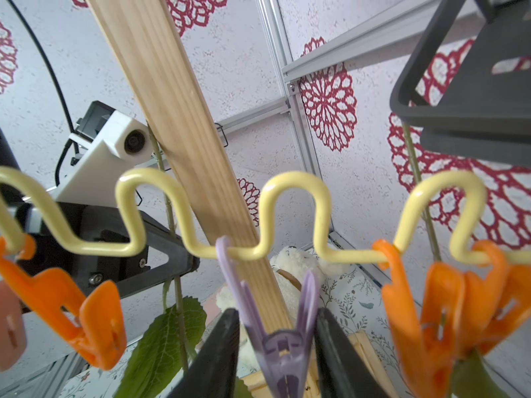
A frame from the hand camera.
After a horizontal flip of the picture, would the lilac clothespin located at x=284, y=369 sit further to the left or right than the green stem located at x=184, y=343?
Left
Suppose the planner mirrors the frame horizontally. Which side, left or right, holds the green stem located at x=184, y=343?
Right
